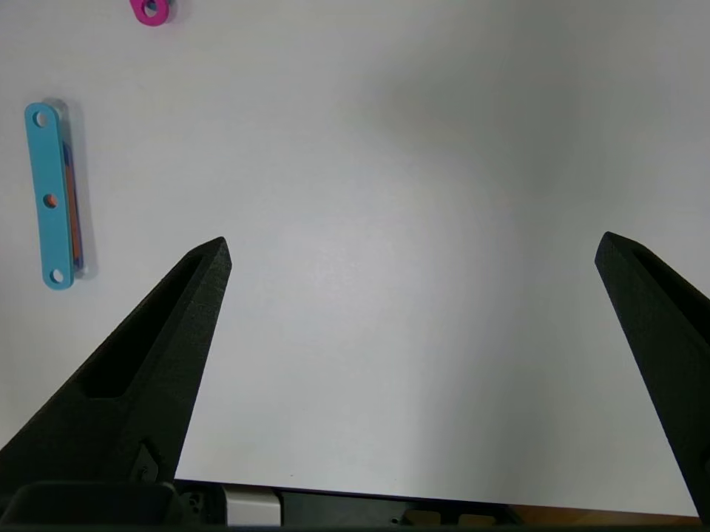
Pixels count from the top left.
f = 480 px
Which of these is closer to the viewer: pixel x=674, y=393 or pixel x=609, y=99?
=> pixel x=674, y=393
So how far away from us is pixel x=424, y=408 in this picture?
=> approximately 33.3 centimeters
Depth comparison between pixel x=405, y=125 and pixel x=72, y=410: which is farther?
=> pixel x=405, y=125
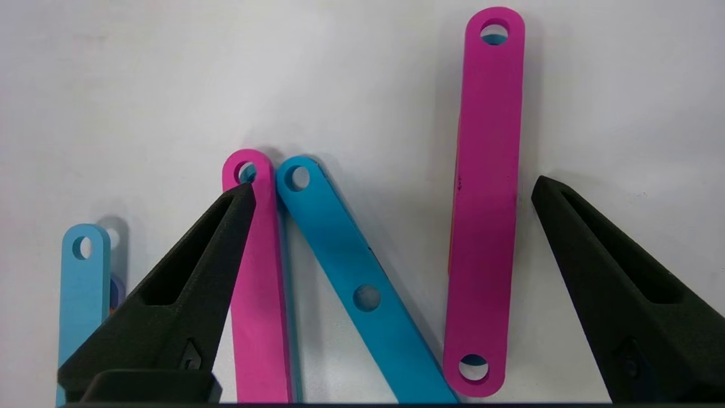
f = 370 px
Which of these is closer to the viewer: pixel x=192, y=288 or pixel x=316, y=365?
=> pixel x=192, y=288
So how far away from us is pixel x=147, y=191 in this picture?
=> approximately 15.9 centimeters
Depth comparison between pixel x=196, y=269 and pixel x=619, y=59: which is farther?
=> pixel x=619, y=59
